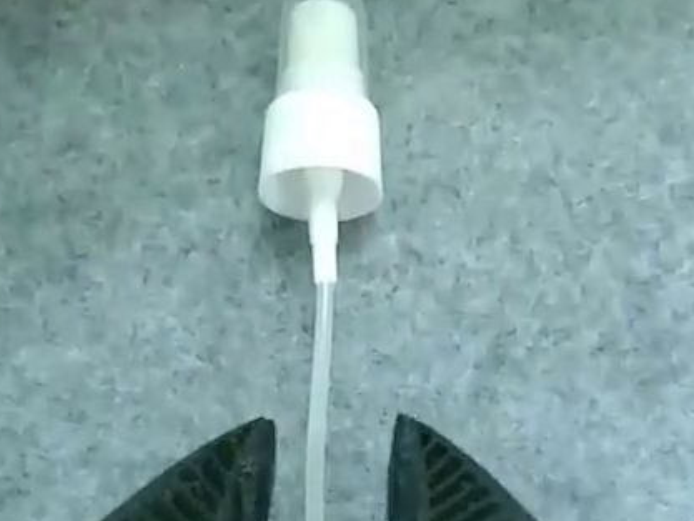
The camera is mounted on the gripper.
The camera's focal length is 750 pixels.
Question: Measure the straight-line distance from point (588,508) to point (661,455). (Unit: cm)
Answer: about 1.7 centimetres

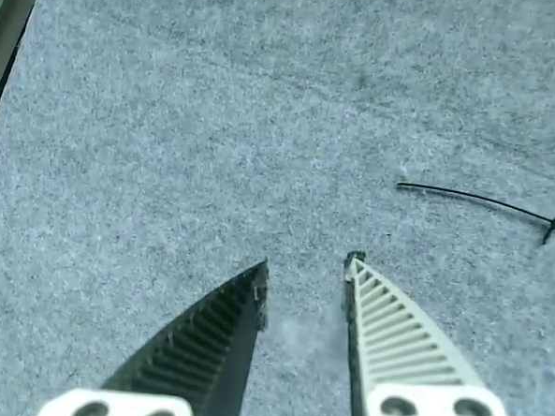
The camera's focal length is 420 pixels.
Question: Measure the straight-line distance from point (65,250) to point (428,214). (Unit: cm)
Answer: about 23.9 centimetres

